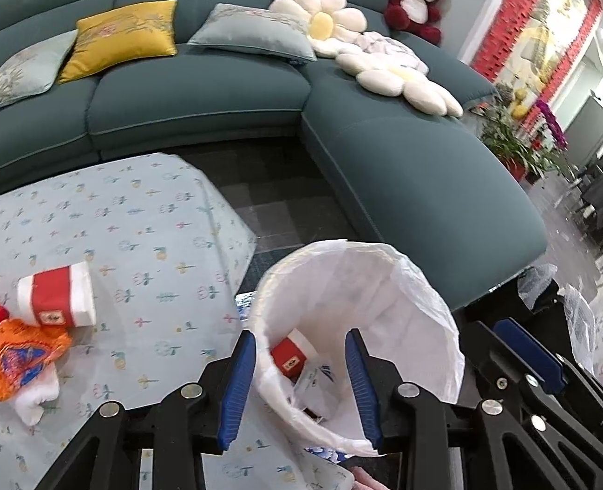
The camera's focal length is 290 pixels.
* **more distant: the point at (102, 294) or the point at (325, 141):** The point at (325, 141).
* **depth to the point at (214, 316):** 11.2 in.
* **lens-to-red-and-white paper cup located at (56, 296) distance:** 7.8 in.
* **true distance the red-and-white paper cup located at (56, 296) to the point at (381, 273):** 15.2 in.
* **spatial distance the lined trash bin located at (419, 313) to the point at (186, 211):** 13.2 in.
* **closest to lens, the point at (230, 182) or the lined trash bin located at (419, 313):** The lined trash bin located at (419, 313).
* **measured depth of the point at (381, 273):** 14.7 in.
